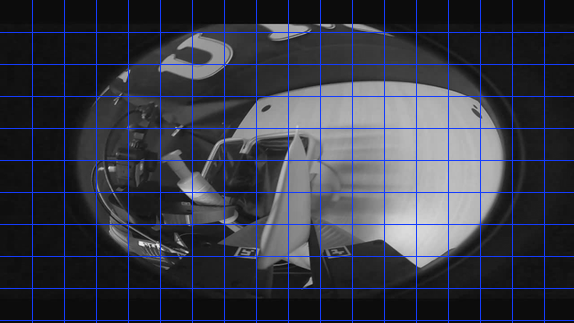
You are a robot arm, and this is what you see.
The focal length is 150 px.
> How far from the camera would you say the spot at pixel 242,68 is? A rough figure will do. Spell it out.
thirty-eight centimetres
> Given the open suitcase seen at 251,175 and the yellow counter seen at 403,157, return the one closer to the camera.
the yellow counter
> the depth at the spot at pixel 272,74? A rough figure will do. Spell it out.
forty-three centimetres
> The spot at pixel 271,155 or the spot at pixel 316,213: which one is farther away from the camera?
the spot at pixel 271,155
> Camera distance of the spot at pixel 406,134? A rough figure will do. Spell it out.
twenty-two centimetres
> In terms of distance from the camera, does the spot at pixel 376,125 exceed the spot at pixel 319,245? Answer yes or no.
yes
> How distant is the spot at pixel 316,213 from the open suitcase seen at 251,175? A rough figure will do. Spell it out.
twenty-two centimetres
